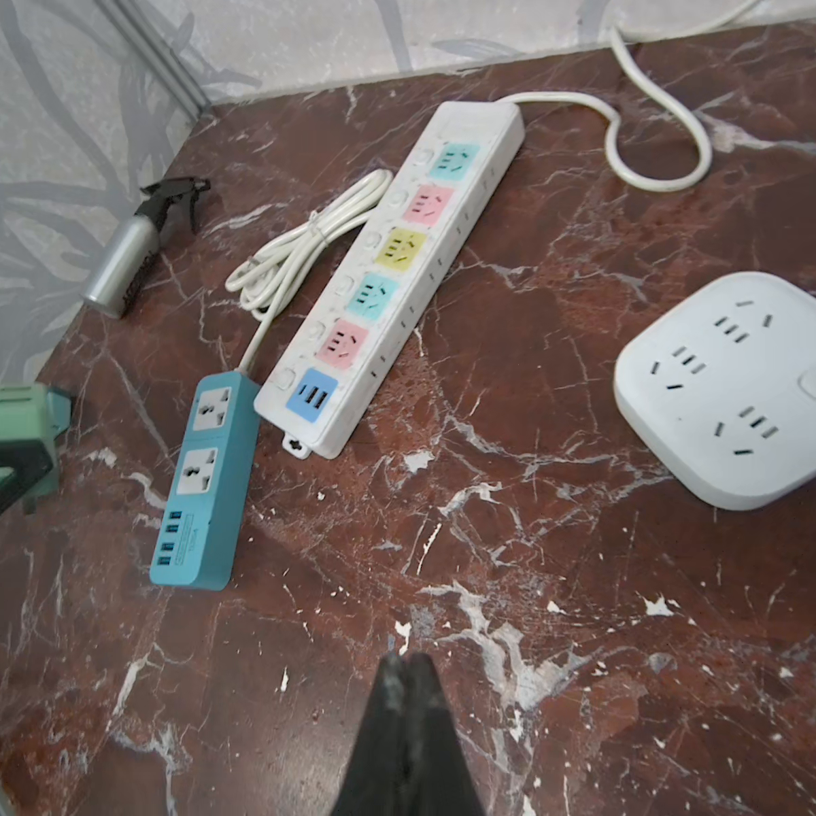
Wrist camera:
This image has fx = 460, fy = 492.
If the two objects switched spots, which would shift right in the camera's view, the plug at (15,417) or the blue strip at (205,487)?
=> the plug
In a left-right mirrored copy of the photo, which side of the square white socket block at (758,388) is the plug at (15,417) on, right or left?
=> right
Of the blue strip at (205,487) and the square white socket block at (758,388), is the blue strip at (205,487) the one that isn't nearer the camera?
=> yes
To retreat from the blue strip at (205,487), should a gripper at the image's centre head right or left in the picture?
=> right
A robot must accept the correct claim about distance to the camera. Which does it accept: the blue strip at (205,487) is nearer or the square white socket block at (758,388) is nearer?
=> the square white socket block is nearer
